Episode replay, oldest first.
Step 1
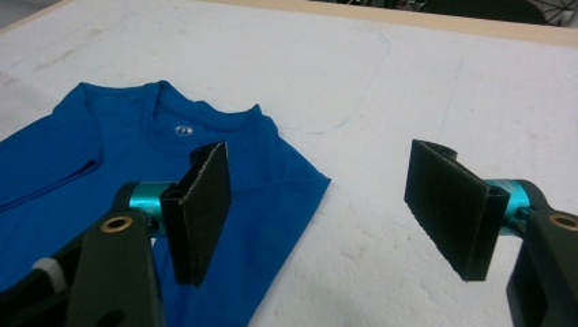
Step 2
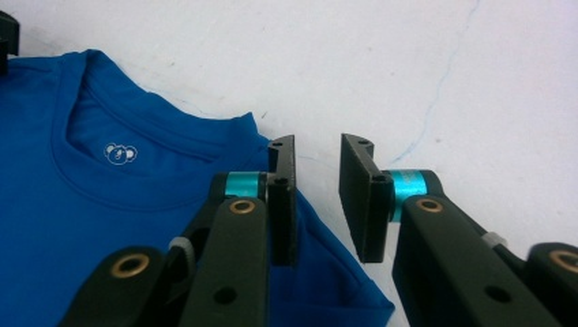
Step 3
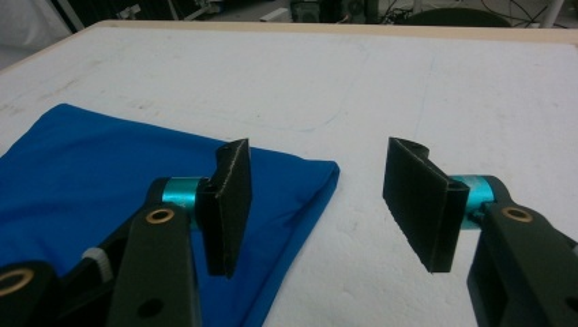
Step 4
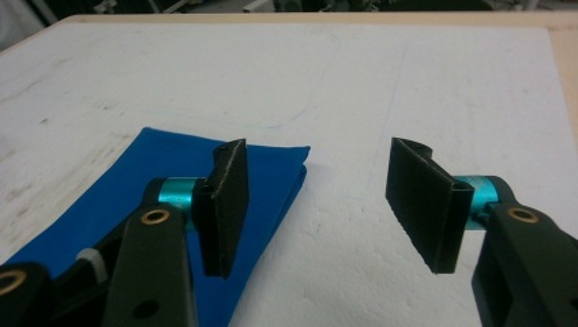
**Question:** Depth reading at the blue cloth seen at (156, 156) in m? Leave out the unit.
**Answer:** 0.253

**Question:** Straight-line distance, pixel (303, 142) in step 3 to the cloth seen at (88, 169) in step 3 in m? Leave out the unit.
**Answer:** 0.205

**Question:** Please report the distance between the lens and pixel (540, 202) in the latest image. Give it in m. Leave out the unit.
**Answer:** 0.172

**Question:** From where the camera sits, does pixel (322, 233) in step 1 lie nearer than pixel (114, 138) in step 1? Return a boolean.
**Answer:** true

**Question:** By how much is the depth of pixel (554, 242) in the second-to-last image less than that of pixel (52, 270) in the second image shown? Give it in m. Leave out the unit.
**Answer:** 0.067

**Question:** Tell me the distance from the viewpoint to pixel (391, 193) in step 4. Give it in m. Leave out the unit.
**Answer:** 0.106

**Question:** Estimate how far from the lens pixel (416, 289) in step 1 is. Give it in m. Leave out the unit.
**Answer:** 0.162

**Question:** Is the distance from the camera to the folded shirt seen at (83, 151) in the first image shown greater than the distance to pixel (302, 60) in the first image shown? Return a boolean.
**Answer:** false

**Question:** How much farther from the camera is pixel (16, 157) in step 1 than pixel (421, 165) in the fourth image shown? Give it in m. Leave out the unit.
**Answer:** 0.180

